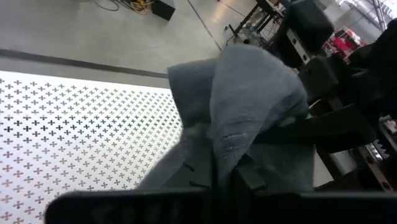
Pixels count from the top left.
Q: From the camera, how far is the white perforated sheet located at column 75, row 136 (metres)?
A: Close to 0.268 metres.
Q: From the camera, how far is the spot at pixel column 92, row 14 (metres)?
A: Close to 2.236 metres.
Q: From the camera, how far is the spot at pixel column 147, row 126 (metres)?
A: Close to 0.353 metres.
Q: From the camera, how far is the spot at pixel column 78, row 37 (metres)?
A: Close to 1.863 metres.
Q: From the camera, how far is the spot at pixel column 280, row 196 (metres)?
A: Close to 0.043 metres.
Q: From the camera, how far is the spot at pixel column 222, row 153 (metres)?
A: Close to 0.082 metres.
